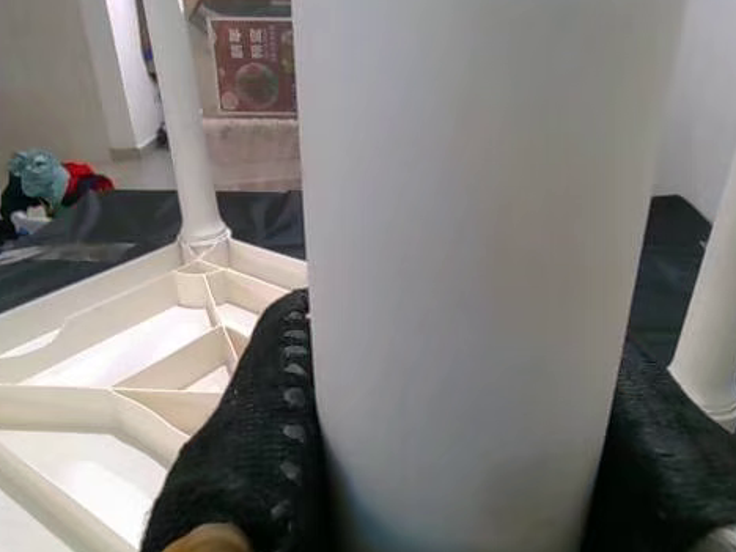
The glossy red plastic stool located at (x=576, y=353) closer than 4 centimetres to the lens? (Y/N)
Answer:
not in view
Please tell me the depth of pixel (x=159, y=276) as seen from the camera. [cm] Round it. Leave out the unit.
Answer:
58
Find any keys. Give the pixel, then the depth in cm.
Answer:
no keys in view
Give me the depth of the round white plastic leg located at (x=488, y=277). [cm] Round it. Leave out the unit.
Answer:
5
